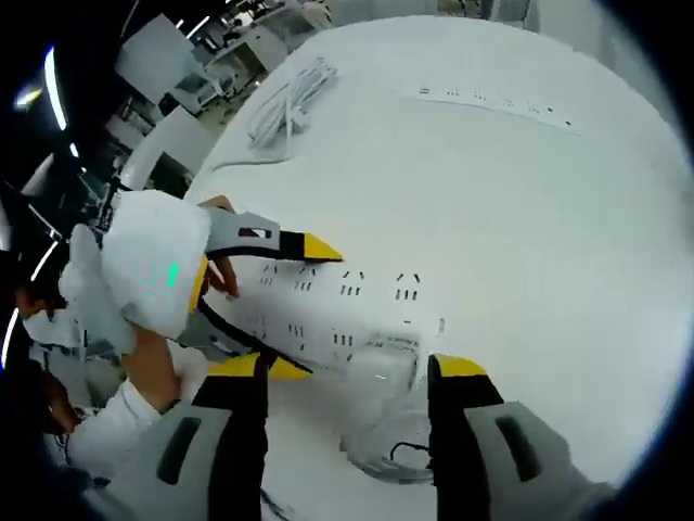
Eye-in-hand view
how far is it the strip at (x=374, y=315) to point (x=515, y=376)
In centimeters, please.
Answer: About 13.9 centimeters.
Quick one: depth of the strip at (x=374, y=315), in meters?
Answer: Maybe 0.175 meters.
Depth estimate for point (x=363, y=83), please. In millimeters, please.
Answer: Looks like 322 millimeters.
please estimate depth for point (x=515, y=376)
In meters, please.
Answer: Maybe 0.135 meters.
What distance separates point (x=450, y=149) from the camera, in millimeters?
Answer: Maybe 223 millimeters.
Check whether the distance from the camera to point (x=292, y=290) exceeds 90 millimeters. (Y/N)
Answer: Y
